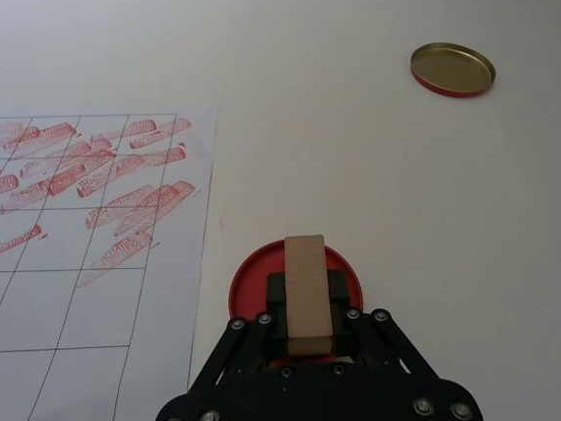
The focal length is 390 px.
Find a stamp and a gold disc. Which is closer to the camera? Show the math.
Stamp: at (307, 278), depth ≈ 16.2 cm
Gold disc: at (454, 68), depth ≈ 30.8 cm
Depths: 16.2 < 30.8
Closer: stamp
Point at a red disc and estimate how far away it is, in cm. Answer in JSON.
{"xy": [246, 278], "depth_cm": 19.9}
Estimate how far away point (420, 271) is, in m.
0.206
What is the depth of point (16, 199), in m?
0.227
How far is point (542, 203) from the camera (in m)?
0.235
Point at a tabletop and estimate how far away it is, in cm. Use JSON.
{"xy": [376, 175], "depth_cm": 24.6}
